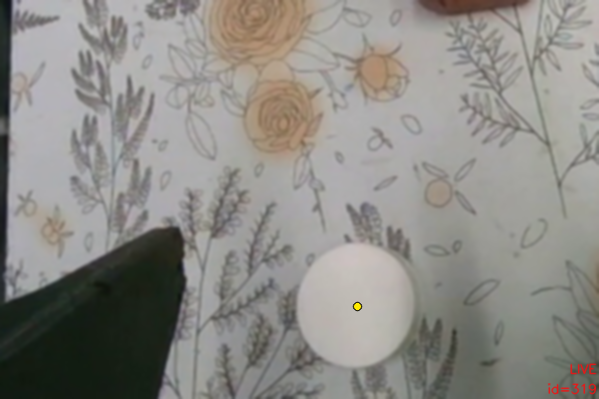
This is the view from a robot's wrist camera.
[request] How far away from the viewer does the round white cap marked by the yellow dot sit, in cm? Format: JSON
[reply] {"estimate_cm": 24}
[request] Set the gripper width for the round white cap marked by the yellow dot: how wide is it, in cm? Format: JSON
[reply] {"estimate_cm": 4}
